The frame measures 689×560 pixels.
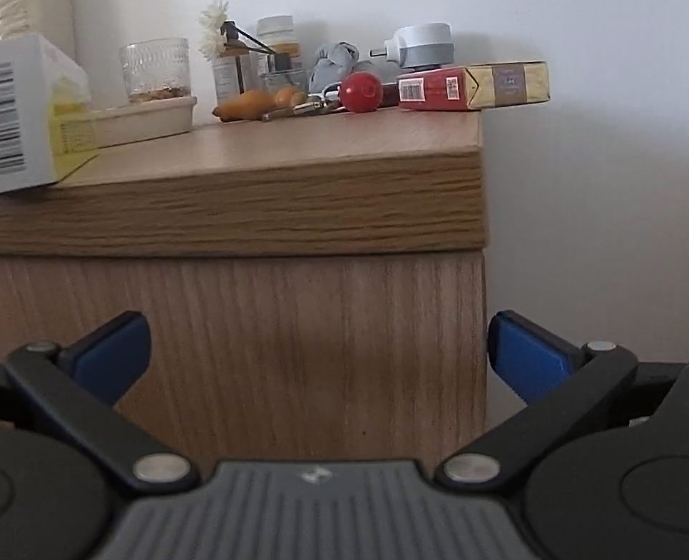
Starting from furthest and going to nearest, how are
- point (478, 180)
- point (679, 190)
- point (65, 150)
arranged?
1. point (679, 190)
2. point (65, 150)
3. point (478, 180)

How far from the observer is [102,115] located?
37.0cm

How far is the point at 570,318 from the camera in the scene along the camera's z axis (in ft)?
2.02

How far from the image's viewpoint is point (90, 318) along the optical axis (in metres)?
0.18

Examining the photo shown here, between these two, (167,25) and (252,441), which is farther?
(167,25)

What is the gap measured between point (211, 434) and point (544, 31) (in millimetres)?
526

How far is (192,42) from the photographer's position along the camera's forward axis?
59.4 cm

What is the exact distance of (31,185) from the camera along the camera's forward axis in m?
0.15

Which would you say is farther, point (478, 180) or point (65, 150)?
point (65, 150)

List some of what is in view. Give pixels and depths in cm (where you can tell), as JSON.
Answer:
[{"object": "glass", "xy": [157, 73]}, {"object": "red ball", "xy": [361, 93], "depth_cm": 35.3}, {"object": "red-gold carton", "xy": [474, 87], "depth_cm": 23.8}]

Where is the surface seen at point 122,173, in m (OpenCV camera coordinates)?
(-0.073, -0.033, 0.161)

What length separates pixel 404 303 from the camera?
5.76 inches

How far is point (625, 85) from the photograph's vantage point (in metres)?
0.50

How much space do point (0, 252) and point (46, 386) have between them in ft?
0.45

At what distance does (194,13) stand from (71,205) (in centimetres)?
52.9

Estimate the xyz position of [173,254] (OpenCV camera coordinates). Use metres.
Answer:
(-0.052, -0.007, 0.156)

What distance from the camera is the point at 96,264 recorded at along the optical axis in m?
0.17

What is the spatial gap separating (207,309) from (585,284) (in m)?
0.55
